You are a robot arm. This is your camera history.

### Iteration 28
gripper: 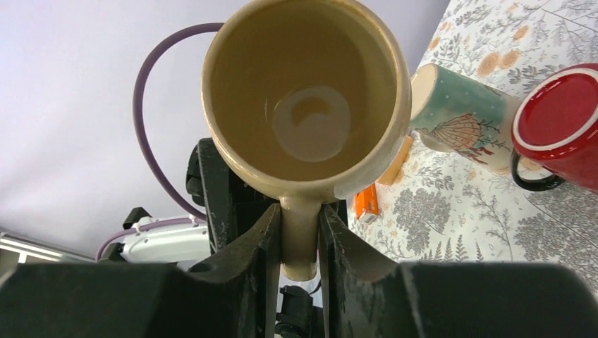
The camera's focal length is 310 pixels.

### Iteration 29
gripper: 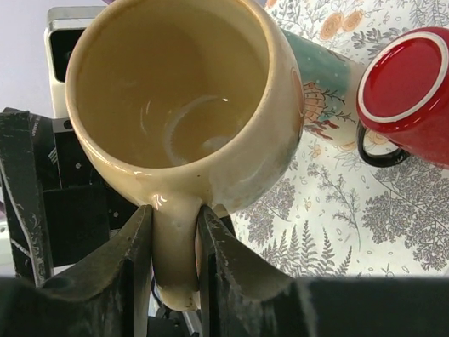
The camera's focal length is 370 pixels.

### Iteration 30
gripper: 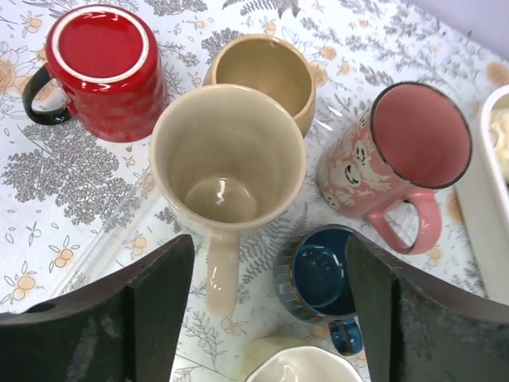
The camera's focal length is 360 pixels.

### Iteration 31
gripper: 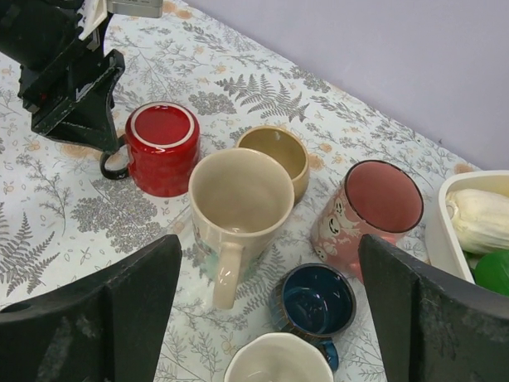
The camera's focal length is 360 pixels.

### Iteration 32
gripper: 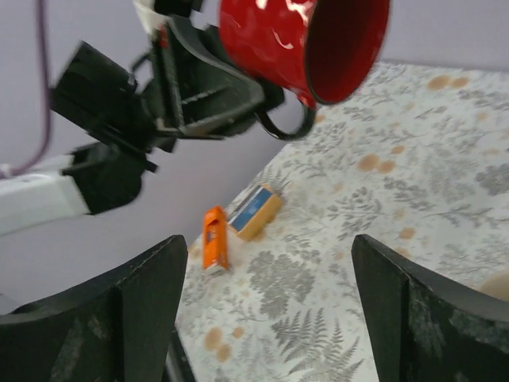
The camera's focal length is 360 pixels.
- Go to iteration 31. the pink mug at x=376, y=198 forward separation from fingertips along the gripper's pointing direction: 0.17m
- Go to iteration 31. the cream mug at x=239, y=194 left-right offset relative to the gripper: Left by 0.03m
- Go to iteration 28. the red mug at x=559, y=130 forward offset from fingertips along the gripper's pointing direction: 0.09m
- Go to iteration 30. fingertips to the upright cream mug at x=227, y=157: 0.16m
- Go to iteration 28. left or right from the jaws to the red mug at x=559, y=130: Right
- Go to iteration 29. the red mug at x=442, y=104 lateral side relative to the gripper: Right
